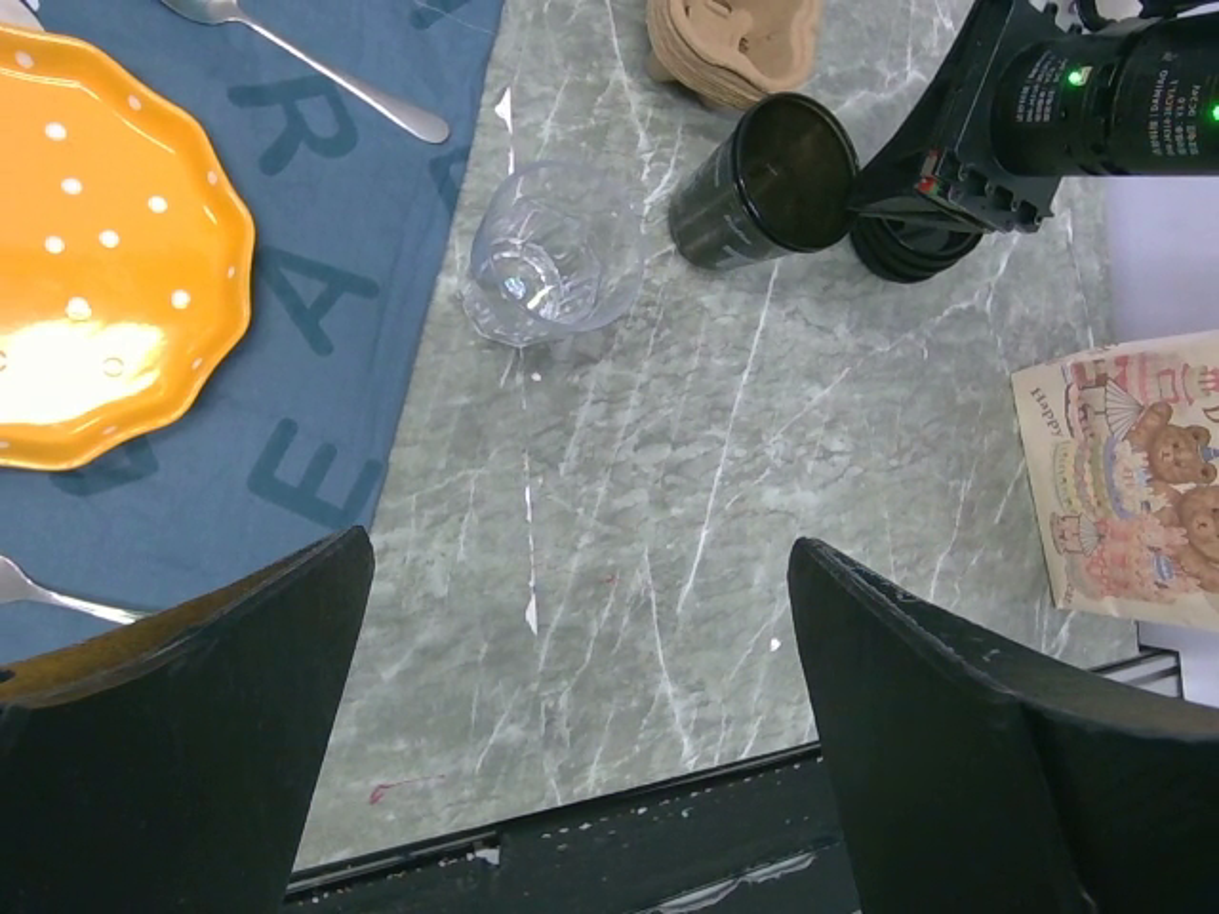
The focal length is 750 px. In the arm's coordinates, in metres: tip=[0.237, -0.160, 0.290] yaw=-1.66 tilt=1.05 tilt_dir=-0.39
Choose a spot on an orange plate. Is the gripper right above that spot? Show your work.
Orange plate: at (124, 223)
Going straight down, the gripper lands at: (356, 537)
Error right in the image: about -0.113 m
Error up in the image: about 0.146 m
Image right, in the arm's axes = (cos(yaw), sin(yaw)) = (cos(-1.66), sin(-1.66)) = (-0.089, -0.996)
Image up, in the arm's axes = (-sin(yaw), cos(yaw)) = (0.996, -0.089)
Move = error right * image right + error up * image up = -0.113 * (-0.089, -0.996) + 0.146 * (0.996, -0.089) = (0.155, 0.100) m
Target = tip + move = (0.237, -0.160) + (0.155, 0.100) = (0.392, -0.060) m
Length of the move = sqrt(0.155^2 + 0.100^2) = 0.184 m
Lined up (within 0.02 m)? 0.184 >= 0.02, so no
